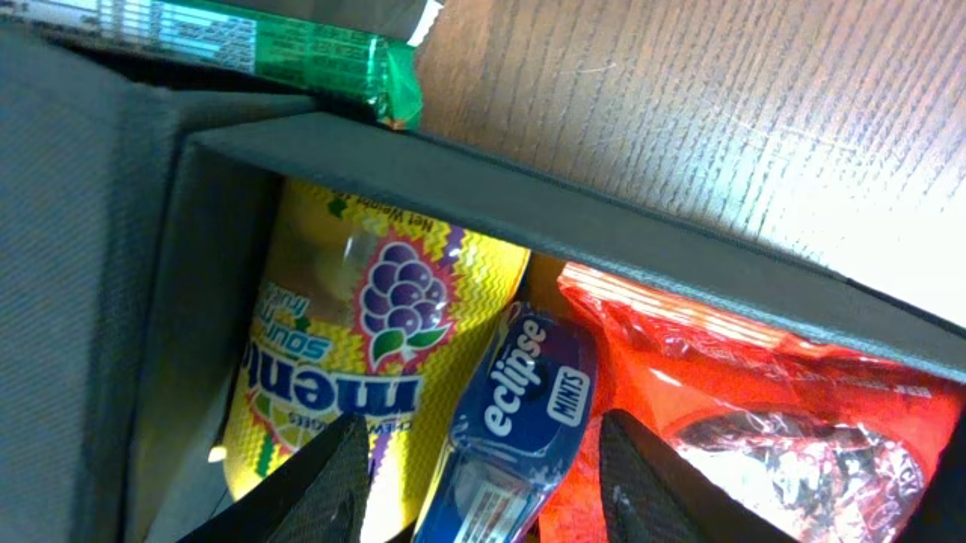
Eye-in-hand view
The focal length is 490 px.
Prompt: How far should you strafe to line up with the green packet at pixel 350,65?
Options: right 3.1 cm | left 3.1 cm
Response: left 3.1 cm

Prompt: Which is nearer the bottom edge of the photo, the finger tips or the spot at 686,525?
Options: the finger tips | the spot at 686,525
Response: the spot at 686,525

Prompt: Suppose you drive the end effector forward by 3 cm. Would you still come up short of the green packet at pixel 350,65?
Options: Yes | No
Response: Yes

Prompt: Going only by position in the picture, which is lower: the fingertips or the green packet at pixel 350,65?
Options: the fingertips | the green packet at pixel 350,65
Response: the fingertips

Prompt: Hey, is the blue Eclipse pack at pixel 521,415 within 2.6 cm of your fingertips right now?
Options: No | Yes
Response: Yes

